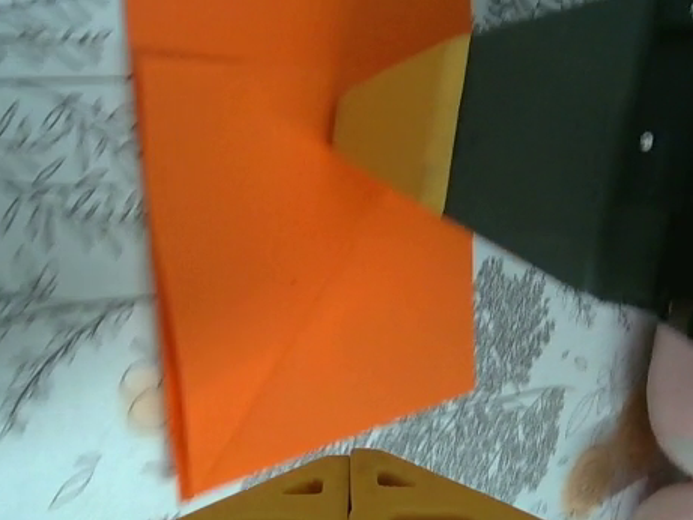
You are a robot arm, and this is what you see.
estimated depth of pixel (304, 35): 0.140 metres
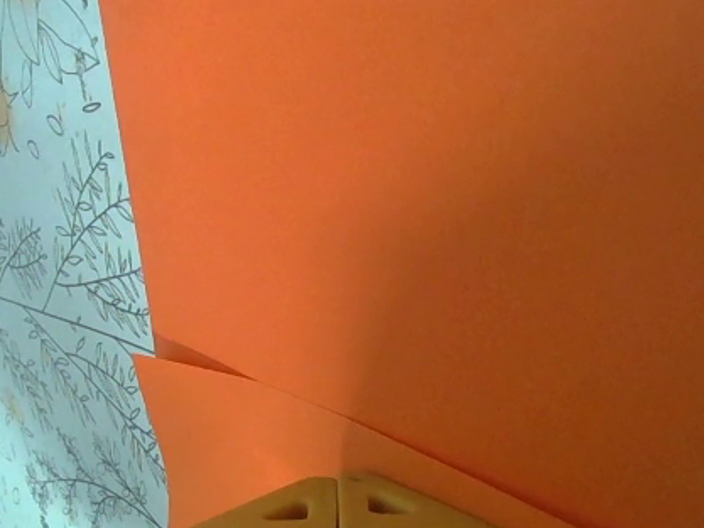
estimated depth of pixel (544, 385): 0.066 metres
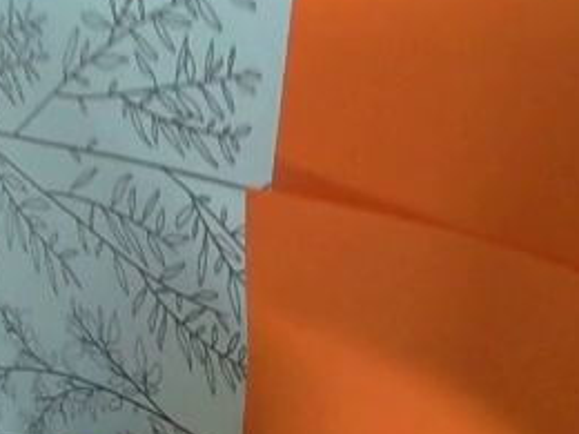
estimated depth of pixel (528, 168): 0.103 metres
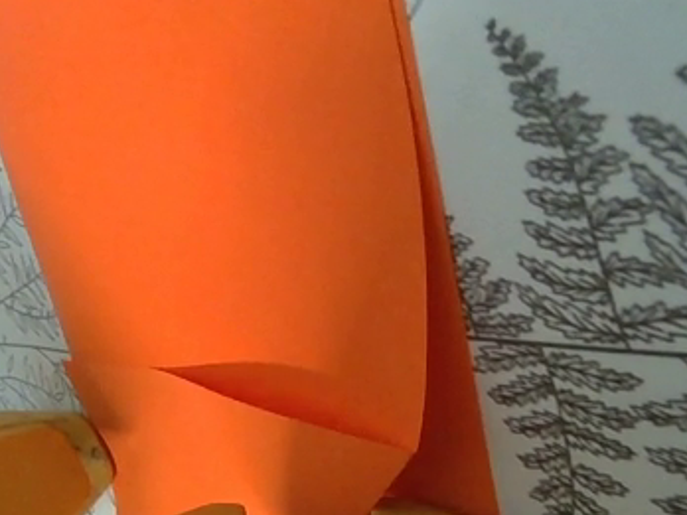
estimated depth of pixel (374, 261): 0.084 metres
